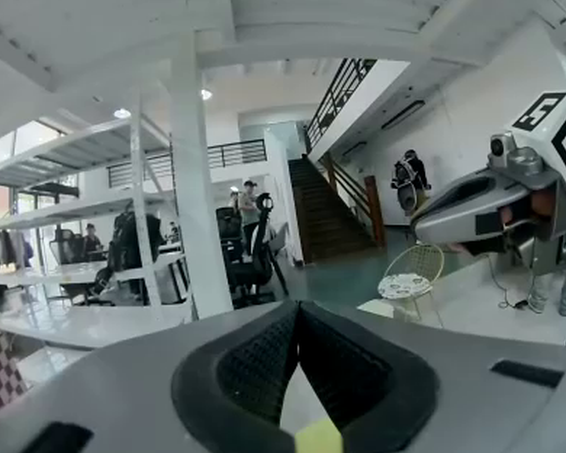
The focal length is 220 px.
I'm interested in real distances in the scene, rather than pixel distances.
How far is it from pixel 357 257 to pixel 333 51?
2.771 m

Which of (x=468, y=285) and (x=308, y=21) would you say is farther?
(x=468, y=285)

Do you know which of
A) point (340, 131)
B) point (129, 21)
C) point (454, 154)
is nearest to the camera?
point (129, 21)

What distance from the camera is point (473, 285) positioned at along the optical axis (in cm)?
188.2

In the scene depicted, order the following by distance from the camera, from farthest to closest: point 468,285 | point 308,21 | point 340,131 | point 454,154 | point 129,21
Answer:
point 340,131
point 454,154
point 468,285
point 308,21
point 129,21

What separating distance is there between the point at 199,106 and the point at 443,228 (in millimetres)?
1855

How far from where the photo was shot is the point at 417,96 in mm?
3136

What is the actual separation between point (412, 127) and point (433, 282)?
11.710 feet

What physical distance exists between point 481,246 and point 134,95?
159.1 centimetres

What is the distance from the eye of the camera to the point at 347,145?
538.9 centimetres

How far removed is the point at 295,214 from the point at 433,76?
3.195 m

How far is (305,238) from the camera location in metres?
3.600

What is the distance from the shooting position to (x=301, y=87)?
20.888 ft

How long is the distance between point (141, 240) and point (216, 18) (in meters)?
1.817

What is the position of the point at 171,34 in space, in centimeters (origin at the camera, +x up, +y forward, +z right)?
(162.9, 136.9, -101.0)

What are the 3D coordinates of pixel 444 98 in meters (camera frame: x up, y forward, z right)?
(2.065, 2.697, 2.691)

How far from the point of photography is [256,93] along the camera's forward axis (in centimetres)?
626.5

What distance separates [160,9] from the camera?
3.573 feet

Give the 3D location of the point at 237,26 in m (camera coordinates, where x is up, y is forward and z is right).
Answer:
(1.722, 1.436, -0.434)

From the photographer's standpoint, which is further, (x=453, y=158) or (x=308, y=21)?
(x=453, y=158)

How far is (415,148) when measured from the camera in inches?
147.46

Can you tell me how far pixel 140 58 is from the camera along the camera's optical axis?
140.1cm

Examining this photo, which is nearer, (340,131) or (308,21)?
(308,21)
